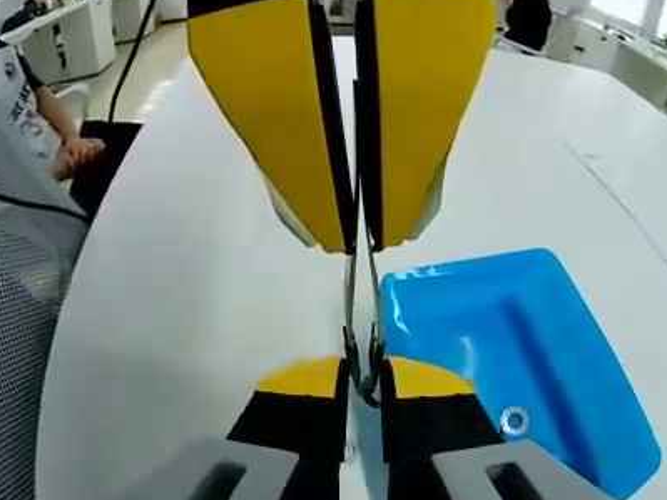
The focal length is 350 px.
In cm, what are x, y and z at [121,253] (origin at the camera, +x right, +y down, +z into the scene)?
(-17.5, 0.9, 25.5)

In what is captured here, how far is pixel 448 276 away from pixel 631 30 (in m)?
5.564

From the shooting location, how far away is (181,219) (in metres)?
0.284

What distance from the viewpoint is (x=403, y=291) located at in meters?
0.194

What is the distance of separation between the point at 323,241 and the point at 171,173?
12.32 inches

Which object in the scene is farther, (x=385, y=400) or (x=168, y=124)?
(x=168, y=124)

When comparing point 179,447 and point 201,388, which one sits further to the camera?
point 201,388

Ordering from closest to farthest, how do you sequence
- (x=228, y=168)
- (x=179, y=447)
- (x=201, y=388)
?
1. (x=179, y=447)
2. (x=201, y=388)
3. (x=228, y=168)

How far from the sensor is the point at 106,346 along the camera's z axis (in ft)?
0.657

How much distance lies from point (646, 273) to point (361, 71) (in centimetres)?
36.5

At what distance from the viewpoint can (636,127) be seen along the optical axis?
1.587 ft

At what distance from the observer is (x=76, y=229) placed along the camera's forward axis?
25.8 centimetres

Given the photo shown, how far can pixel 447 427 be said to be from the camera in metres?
0.071

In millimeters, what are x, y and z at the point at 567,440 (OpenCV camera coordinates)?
(138, 126, 161)

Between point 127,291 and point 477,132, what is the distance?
417mm

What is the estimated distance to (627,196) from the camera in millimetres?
328

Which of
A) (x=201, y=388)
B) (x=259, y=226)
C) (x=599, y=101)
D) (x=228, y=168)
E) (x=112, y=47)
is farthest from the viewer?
(x=112, y=47)

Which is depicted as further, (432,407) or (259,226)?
(259,226)

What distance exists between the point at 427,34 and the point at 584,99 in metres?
0.754

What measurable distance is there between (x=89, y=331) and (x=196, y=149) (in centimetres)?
22.6

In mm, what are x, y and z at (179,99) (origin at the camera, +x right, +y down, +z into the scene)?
(-226, -205, 440)

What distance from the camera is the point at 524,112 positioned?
1.511 feet

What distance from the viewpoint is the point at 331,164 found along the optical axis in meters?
0.060
